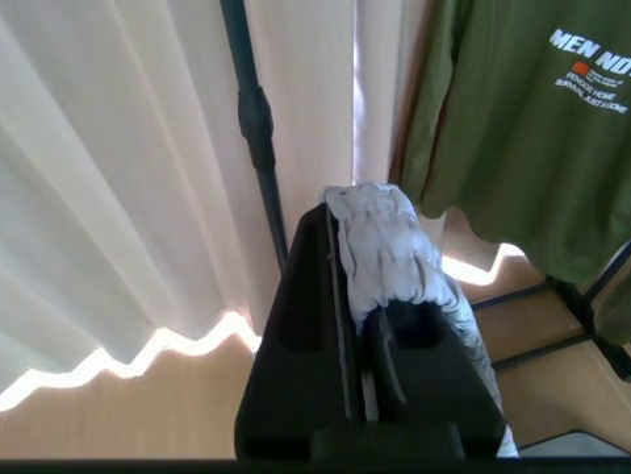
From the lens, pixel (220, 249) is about 92.1 centimetres away.
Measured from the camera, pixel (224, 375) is 112.0 centimetres away.
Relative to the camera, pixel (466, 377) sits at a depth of 8.0 centimetres.
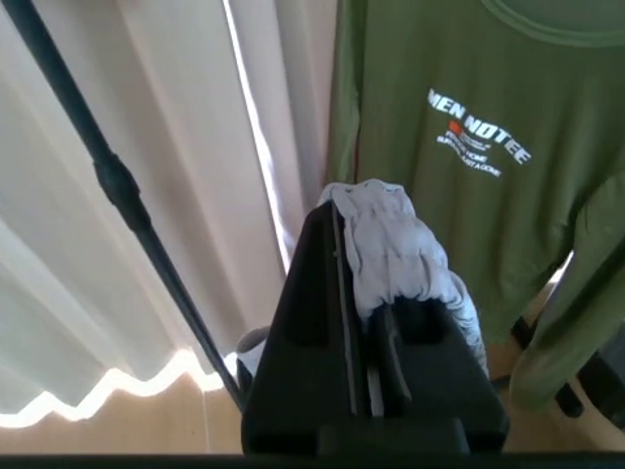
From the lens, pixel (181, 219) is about 76.7 centimetres away.
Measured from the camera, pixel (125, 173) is 43.3 centimetres away.
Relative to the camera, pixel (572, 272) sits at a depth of 49.7 centimetres.
